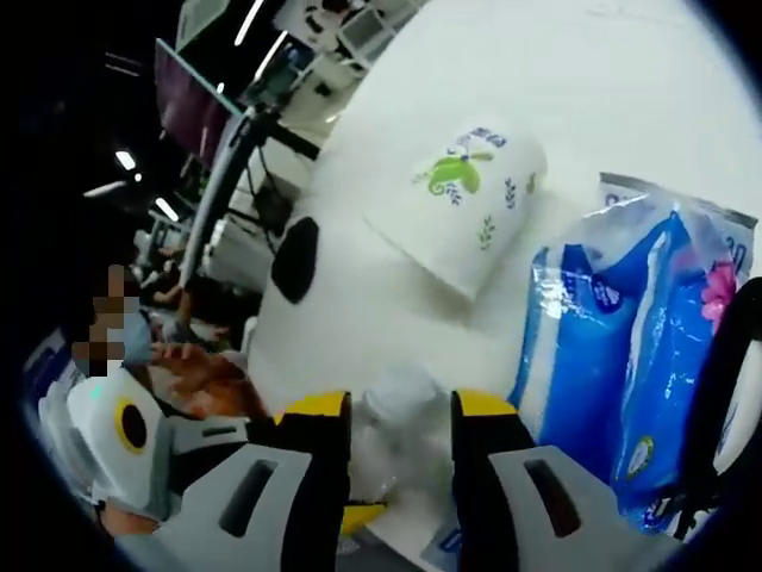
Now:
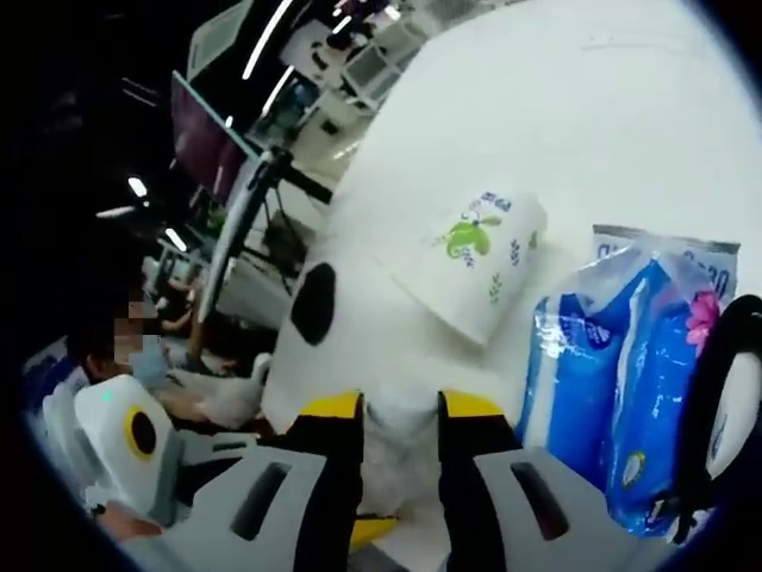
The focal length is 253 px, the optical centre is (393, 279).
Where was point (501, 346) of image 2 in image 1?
[493, 303]
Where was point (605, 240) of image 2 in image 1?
[613, 190]
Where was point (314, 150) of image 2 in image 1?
[307, 114]
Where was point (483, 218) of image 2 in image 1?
[473, 153]
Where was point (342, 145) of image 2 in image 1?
[335, 108]
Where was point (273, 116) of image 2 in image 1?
[265, 81]
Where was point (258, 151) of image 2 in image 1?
[243, 109]
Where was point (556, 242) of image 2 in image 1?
[557, 193]
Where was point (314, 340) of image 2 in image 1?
[295, 297]
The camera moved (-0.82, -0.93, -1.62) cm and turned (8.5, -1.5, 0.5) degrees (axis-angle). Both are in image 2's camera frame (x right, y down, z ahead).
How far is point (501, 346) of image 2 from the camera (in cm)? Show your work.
In image 1: (493, 303)
Lens distortion: too large to triangulate
Depth ≈ 14.0 cm
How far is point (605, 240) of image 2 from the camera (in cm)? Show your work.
In image 1: (613, 190)
Lens distortion: too large to triangulate
Depth ≈ 9.5 cm
